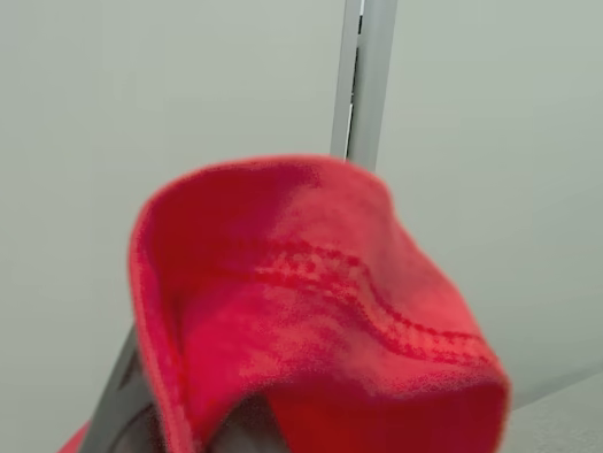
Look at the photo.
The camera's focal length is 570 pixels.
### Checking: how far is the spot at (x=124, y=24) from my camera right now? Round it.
Looks like 0.50 meters.

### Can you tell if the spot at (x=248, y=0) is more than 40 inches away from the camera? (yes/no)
No.

